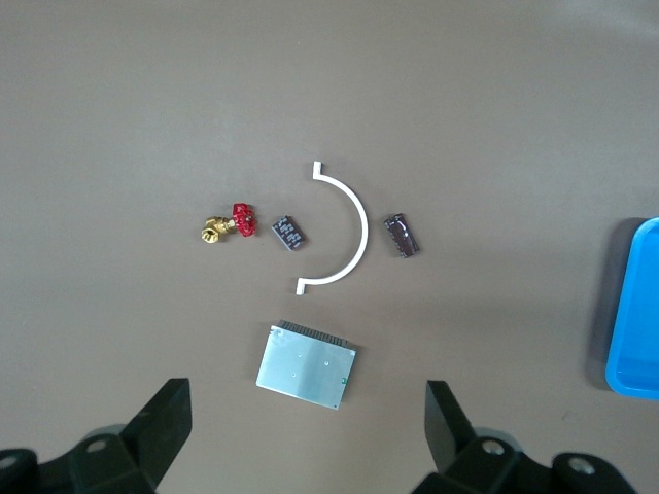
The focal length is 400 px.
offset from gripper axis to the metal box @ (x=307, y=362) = left 2.8 centimeters / down 14.1 centimeters
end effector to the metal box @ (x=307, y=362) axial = 41.8 centimeters
